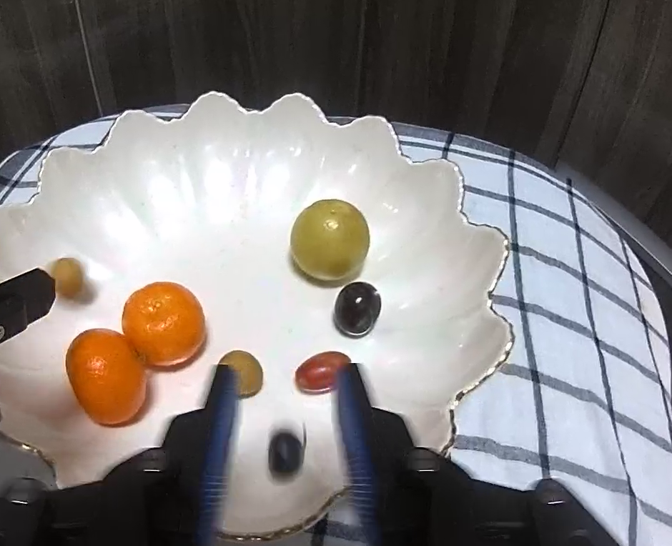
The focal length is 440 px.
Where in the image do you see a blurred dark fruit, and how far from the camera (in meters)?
(285,453), 0.188 meters

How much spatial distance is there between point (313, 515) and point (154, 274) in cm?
18.6

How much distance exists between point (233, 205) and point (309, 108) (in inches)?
3.41

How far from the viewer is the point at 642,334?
26.2 cm

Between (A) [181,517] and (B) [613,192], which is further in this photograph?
(B) [613,192]

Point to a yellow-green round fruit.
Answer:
[329, 239]

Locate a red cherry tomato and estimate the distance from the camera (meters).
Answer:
(322, 370), 0.214 meters

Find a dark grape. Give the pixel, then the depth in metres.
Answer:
(357,308), 0.234 metres

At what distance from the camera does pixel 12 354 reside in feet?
0.570

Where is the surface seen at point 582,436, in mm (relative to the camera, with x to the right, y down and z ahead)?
(144, 93, 213)

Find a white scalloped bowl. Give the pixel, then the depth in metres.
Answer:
[207,165], 0.296 metres

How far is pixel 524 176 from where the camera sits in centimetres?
36.5

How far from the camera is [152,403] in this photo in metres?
0.205

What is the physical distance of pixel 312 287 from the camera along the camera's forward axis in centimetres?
26.5

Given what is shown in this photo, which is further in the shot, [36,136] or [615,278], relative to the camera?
[36,136]

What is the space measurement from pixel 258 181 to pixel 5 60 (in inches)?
14.26

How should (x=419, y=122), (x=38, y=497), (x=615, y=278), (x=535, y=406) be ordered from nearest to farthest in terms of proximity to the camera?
(x=38, y=497) < (x=535, y=406) < (x=615, y=278) < (x=419, y=122)

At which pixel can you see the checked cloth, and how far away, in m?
(565,337), 0.259 m

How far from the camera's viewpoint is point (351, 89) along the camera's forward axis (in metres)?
0.731

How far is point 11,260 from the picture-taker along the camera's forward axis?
196 millimetres

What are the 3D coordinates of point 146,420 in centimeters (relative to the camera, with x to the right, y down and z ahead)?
(-9.2, 7.5, 19.7)

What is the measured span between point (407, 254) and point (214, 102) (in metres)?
0.172

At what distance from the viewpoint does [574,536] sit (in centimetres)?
5.7
